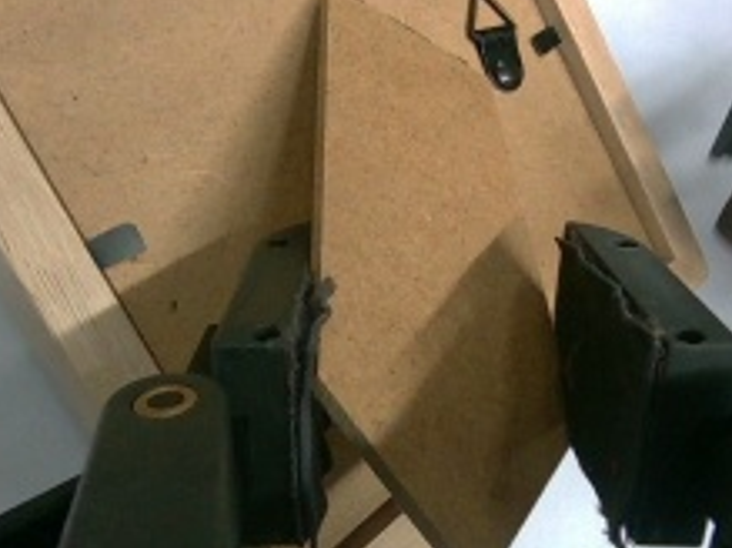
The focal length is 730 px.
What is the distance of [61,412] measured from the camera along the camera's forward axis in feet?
0.39

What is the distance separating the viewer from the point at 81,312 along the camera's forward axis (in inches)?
3.70

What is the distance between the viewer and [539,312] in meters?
0.10

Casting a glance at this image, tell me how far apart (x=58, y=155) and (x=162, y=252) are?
19mm

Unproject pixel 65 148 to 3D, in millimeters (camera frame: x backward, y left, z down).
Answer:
(-102, 42, -18)

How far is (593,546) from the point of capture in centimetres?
15.6

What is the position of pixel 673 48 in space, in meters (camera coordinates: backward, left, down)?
(-0.216, -0.093, -0.068)

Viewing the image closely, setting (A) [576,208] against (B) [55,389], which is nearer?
(B) [55,389]

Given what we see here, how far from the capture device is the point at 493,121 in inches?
4.55

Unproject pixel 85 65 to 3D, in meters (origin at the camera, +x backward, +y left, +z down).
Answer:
(-0.105, 0.041, -0.030)

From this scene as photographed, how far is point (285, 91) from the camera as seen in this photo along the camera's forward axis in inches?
4.17

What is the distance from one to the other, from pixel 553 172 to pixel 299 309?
8.1 centimetres

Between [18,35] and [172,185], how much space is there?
2.9 cm

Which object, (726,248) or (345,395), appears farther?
(726,248)

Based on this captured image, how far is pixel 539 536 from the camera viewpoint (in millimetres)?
151

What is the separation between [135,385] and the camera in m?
0.07

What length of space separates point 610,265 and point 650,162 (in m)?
0.08

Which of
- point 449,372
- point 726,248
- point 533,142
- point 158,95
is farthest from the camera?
point 726,248

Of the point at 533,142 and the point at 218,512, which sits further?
the point at 533,142

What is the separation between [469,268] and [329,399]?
0.094 feet

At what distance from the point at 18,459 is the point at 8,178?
48 millimetres

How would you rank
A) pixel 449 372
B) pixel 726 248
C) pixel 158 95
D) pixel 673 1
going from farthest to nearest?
pixel 673 1
pixel 726 248
pixel 158 95
pixel 449 372

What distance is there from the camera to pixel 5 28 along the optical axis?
10.1 centimetres
